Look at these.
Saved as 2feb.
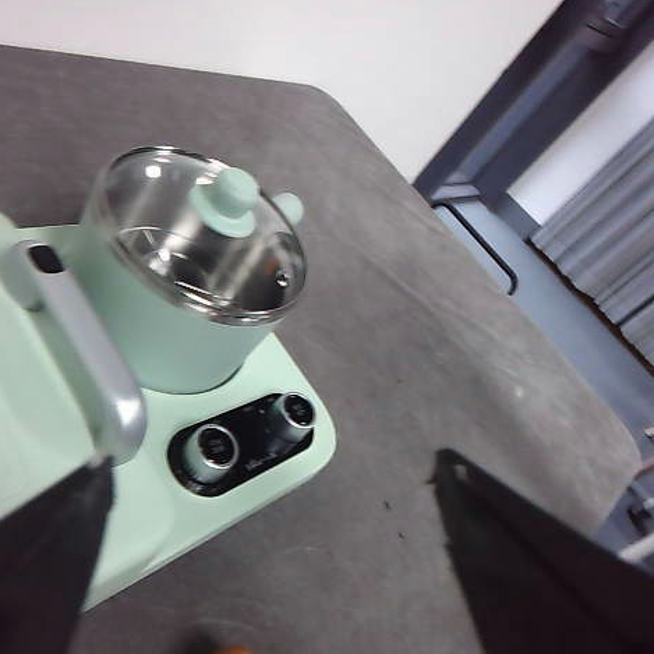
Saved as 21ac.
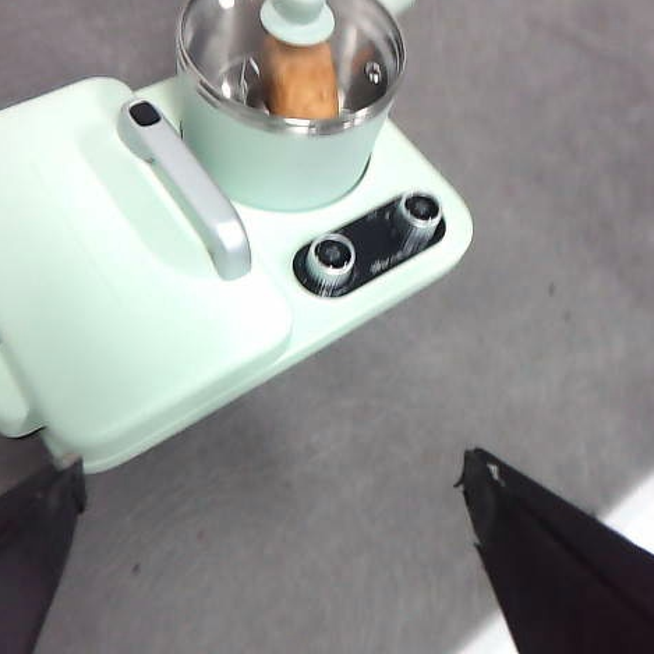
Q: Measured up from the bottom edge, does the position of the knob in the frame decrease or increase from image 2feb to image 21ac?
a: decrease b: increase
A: b
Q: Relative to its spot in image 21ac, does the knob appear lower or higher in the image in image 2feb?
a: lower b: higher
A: a
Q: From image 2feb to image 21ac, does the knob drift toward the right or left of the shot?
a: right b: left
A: a
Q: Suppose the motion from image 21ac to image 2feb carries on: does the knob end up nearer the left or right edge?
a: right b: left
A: b
